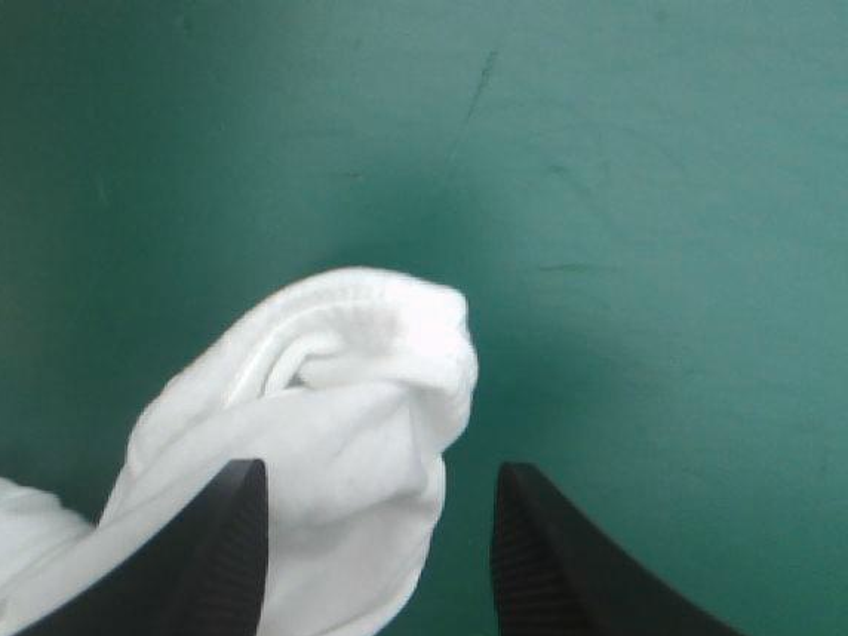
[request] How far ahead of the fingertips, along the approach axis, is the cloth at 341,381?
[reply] 0.8 inches
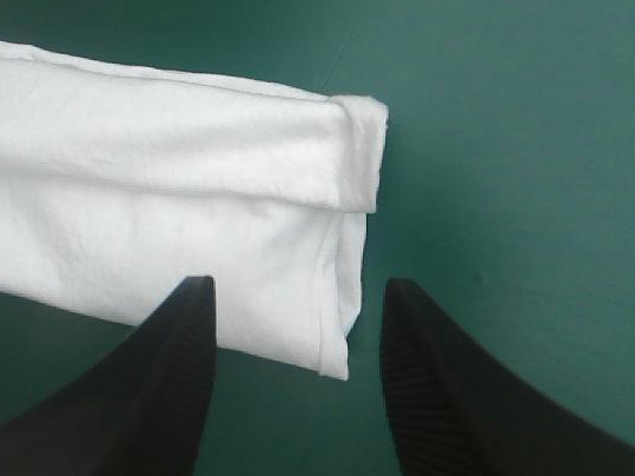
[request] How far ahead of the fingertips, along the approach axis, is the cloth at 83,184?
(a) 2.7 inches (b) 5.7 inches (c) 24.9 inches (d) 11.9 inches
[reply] (b) 5.7 inches
